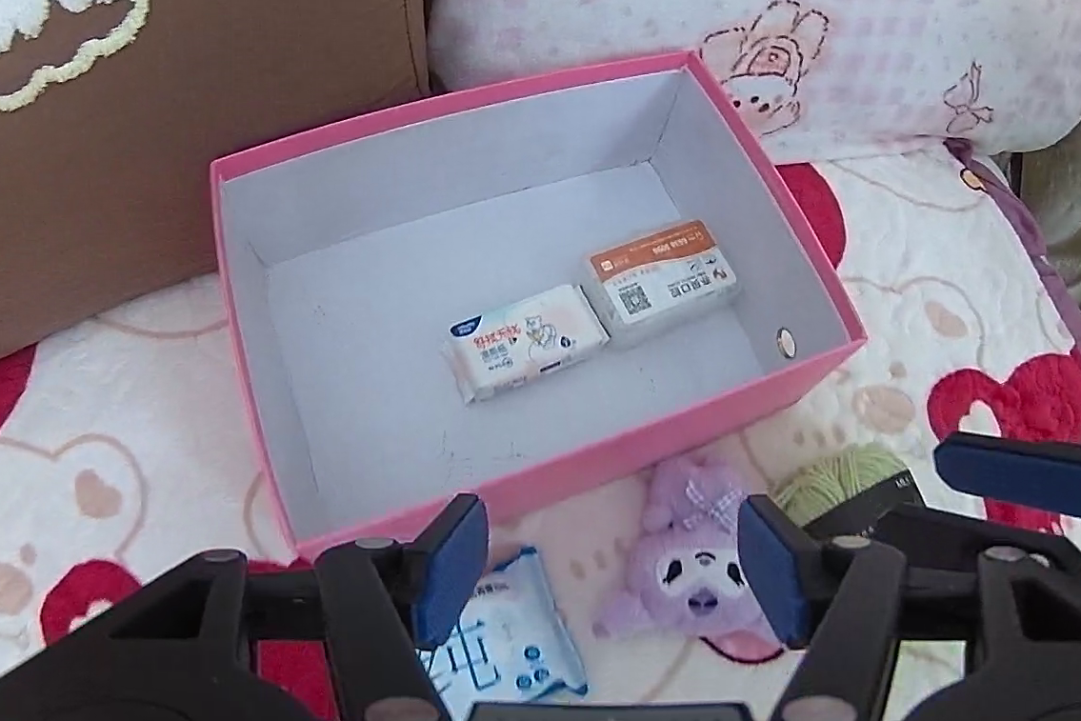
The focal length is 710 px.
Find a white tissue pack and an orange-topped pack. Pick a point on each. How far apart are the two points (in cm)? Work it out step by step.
White tissue pack: at (524, 343), depth ≈ 40.2 cm
Orange-topped pack: at (660, 283), depth ≈ 42.0 cm
Difference across the image ≈ 8.6 cm
Depth difference = 42.0 - 40.2 = 1.8 cm
Distance = √(difference across the image² + depth difference²) = √(8.6² + 1.8²) = 8.8 cm
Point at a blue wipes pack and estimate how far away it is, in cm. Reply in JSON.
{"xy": [509, 631], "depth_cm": 33.7}
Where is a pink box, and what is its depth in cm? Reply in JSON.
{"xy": [727, 410], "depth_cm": 34.2}
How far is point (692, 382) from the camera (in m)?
0.433
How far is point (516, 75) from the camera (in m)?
0.399
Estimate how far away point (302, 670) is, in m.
0.320
